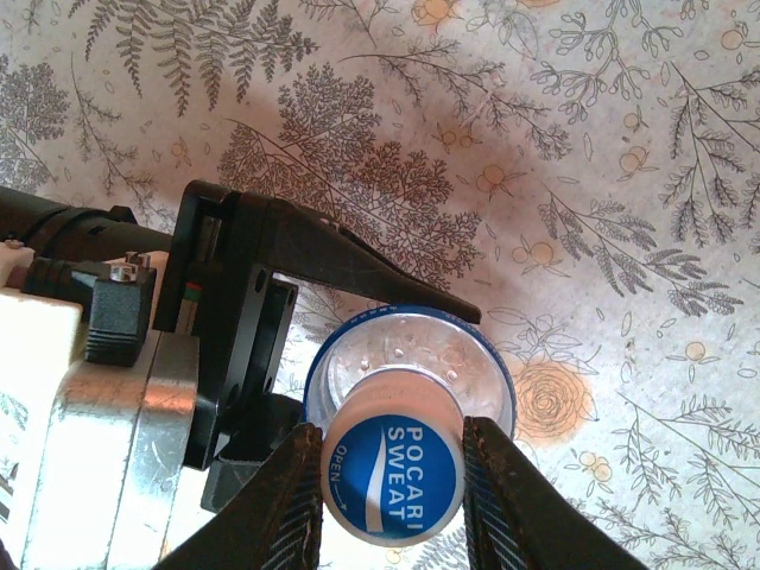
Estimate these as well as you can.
The blue label at pixel (x=392, y=475) less wide than 2 inches?
A. No B. Yes
B
Give the depth of the blue label at pixel (x=392, y=475) relative to the camera.
A. 1.8 inches B. 3.5 inches C. 0.9 inches
B
